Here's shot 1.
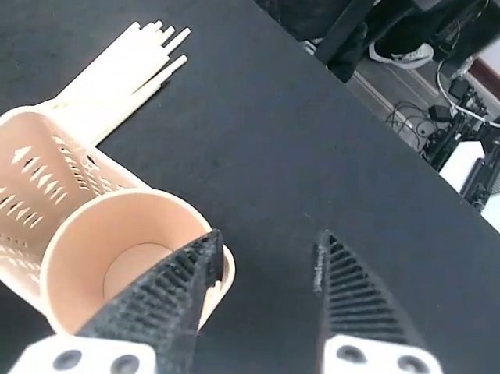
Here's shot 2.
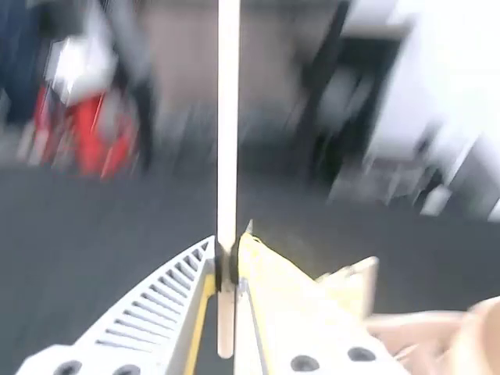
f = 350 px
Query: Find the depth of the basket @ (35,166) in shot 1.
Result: 0.222 metres
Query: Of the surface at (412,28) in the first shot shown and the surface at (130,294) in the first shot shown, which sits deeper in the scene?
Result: The surface at (412,28) in the first shot shown
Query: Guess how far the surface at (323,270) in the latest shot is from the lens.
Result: 0.422 metres
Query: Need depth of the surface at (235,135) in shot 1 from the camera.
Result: 0.395 metres
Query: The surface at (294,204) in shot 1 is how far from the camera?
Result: 0.395 metres
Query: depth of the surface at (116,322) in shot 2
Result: 0.084 metres
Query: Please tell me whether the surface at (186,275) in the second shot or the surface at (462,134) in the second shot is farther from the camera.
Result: The surface at (462,134) in the second shot
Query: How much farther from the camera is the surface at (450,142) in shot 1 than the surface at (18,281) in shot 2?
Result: 1.131 metres
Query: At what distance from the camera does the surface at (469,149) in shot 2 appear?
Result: 1.406 metres
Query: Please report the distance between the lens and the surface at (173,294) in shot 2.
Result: 0.096 metres
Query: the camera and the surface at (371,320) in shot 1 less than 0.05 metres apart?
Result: No
